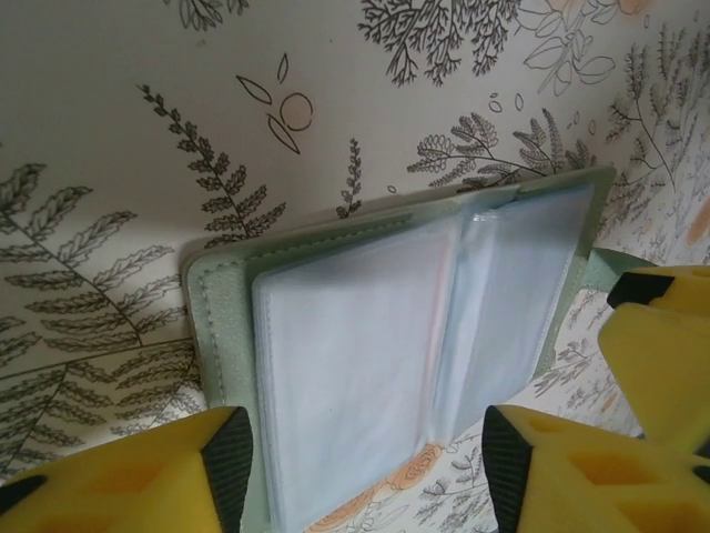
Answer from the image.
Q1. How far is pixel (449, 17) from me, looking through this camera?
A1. Estimated at 97mm.

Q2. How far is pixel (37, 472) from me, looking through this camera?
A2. Estimated at 65mm.

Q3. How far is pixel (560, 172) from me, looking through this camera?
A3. Estimated at 155mm.

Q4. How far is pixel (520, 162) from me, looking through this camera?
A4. Estimated at 137mm.

